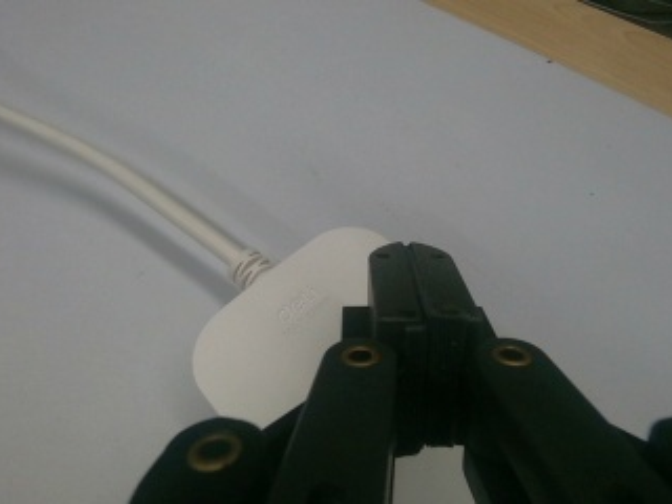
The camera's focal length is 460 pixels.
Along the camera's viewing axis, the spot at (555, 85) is 22 centimeters out.
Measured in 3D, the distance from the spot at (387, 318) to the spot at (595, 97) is 20 centimeters.
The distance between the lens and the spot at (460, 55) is 24 centimeters.
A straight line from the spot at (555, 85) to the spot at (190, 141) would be 18 centimeters long.
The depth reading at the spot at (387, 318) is 7 centimeters.
